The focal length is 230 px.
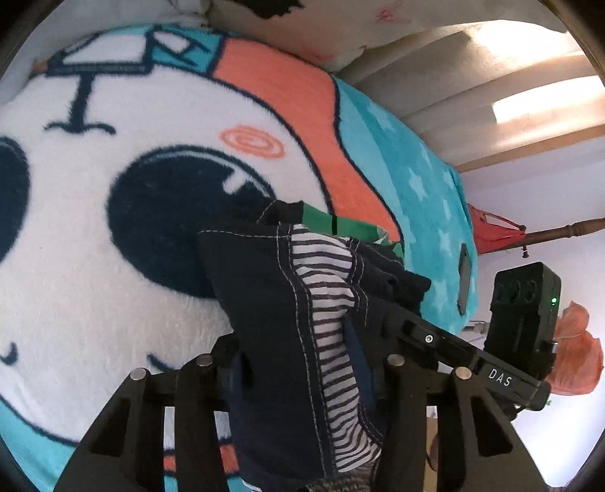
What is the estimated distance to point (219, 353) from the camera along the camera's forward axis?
82 millimetres

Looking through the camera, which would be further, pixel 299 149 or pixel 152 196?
pixel 299 149

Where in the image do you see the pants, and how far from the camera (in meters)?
(256, 295), 0.097 meters

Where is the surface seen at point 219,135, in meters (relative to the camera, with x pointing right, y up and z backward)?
(-0.052, 0.077, -0.131)

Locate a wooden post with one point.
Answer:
(559, 231)

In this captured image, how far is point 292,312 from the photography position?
98 millimetres

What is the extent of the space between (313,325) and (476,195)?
3.485ft

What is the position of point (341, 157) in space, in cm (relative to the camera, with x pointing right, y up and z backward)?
(3.8, 9.0, -20.1)

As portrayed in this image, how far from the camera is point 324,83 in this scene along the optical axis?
0.20m

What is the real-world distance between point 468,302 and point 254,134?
54.7 cm

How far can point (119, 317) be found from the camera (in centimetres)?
8.6

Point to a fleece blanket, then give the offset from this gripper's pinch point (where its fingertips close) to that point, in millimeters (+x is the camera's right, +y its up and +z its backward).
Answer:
(113, 303), offset (-92, 11, 45)

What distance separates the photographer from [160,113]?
0.11m

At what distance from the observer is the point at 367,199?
21.8cm

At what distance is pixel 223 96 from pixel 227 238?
0.368ft

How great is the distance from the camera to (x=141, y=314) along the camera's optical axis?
94 millimetres

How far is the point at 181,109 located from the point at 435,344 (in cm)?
22.1

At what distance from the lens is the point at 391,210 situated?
0.801 feet

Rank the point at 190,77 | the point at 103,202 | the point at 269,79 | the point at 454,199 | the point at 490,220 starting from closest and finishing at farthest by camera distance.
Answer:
the point at 103,202 < the point at 190,77 < the point at 269,79 < the point at 454,199 < the point at 490,220

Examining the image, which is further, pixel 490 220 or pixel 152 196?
pixel 490 220
